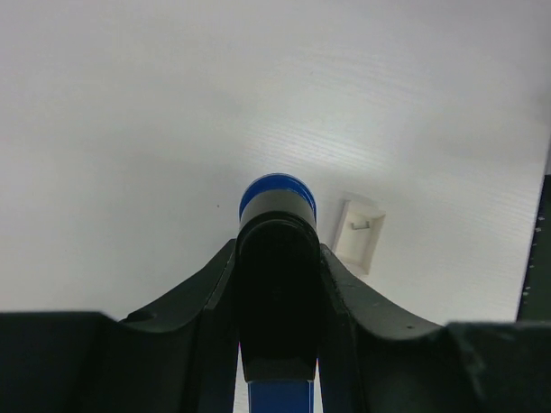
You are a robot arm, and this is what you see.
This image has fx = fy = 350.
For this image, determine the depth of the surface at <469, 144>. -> It's 29.6 centimetres away.
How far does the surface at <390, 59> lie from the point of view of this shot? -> The surface at <390, 59> sits about 29.4 centimetres away.
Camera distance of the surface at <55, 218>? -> Maybe 25.8 centimetres.
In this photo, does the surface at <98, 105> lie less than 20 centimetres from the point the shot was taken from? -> no
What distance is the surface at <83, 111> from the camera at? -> Depth: 26.6 centimetres.
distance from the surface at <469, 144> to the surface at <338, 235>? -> Roughly 13.9 centimetres.
